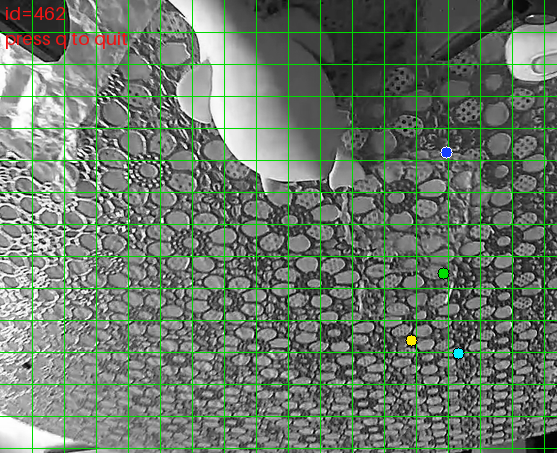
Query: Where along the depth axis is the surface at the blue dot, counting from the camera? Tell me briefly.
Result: Somewhere near 225 millimetres.
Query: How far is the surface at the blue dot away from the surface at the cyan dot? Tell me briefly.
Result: Estimated: 158 millimetres.
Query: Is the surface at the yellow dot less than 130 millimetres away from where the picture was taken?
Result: no
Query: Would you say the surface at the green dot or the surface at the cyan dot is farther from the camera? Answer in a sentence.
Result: I think the surface at the cyan dot.
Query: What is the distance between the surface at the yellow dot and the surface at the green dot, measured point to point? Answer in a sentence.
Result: The distance is about 60 millimetres.
